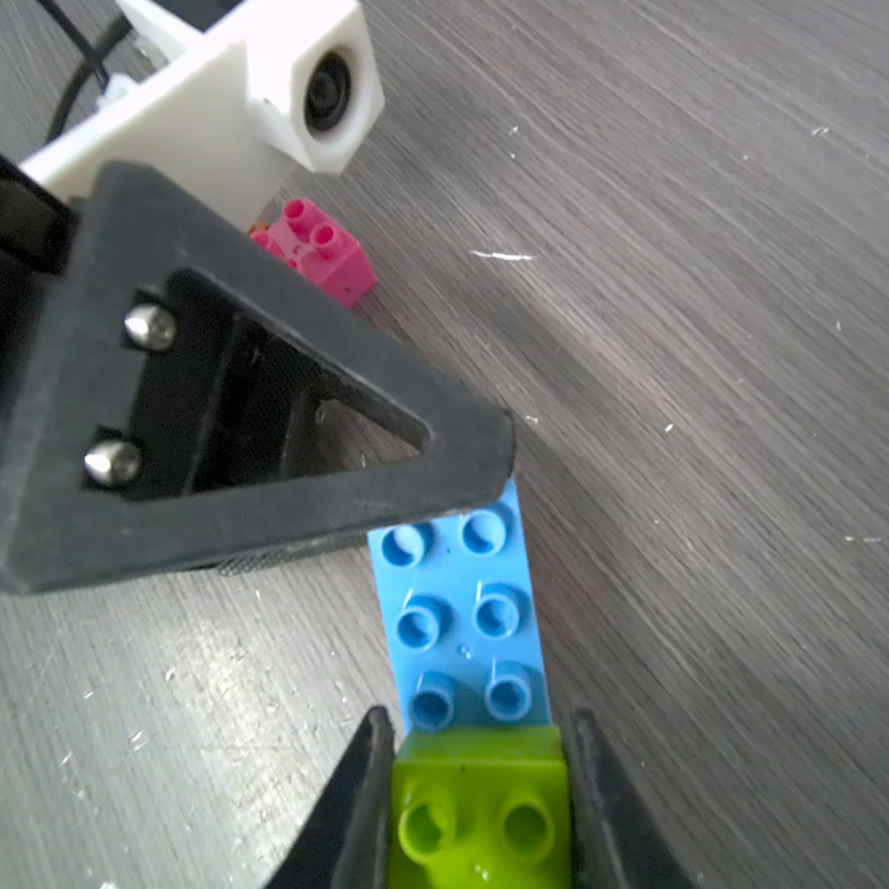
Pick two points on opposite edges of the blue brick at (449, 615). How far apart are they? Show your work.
True span ≈ 3.1 cm
Endpoints: (385, 626), (532, 601)
Apparent span = √((532 - 385)² + (626 - 601)²) = 149 px
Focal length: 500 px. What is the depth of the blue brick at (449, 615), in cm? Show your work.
Distance from the camera = focal length · true span / apparent span = 500 · 3.1 / 149 = 10.4 cm
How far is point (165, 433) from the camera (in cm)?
8.8
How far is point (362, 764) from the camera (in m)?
0.08
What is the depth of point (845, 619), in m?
0.13
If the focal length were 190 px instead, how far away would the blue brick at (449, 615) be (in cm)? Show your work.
Distance from the camera = focal length · true span / apparent span = 190 · 3.1 / 149 = 4.0 cm
